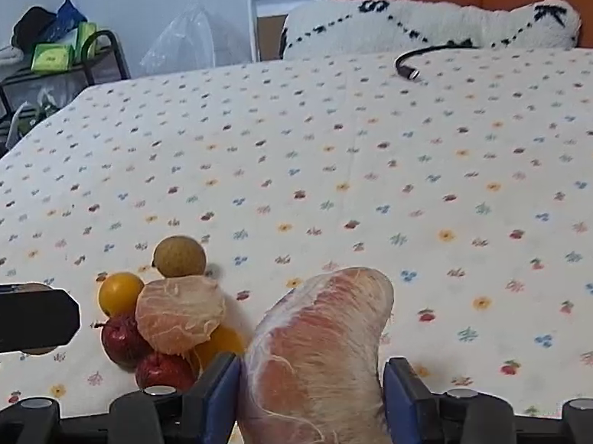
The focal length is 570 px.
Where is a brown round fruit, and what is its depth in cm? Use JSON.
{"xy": [177, 258], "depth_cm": 27.5}
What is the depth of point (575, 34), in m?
0.70
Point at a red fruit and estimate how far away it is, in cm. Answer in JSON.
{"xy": [161, 368], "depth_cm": 22.0}
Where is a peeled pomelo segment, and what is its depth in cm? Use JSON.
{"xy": [314, 431], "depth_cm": 10.9}
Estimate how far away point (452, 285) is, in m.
0.26
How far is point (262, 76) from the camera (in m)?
0.52
